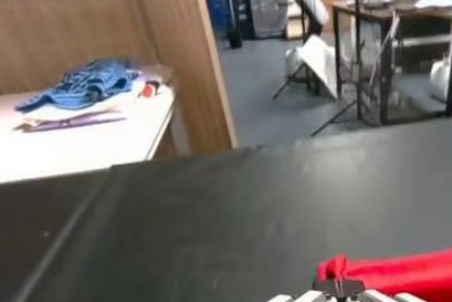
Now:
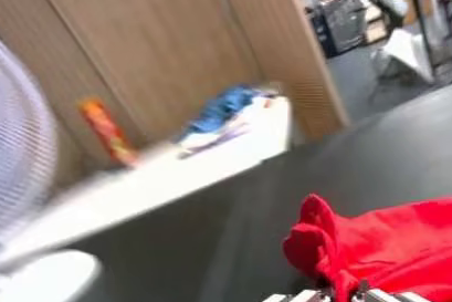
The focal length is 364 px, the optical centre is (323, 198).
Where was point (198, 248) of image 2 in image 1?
out of view
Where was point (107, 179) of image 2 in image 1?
out of view
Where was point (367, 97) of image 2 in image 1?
[272, 95]
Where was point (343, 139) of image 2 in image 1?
[206, 167]
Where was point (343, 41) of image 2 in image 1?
[262, 28]
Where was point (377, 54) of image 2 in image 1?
[291, 54]
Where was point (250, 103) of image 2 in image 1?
[125, 87]
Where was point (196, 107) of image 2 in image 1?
[63, 69]
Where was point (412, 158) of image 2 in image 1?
[260, 212]
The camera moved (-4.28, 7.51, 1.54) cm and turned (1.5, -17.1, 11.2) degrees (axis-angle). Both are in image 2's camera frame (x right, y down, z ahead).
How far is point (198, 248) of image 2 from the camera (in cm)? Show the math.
Match in image 1: out of view, so can't triangulate
Estimated depth ≈ 44.7 cm
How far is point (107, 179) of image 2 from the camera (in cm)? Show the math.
Match in image 1: out of view, so can't triangulate
Estimated depth ≈ 104.4 cm
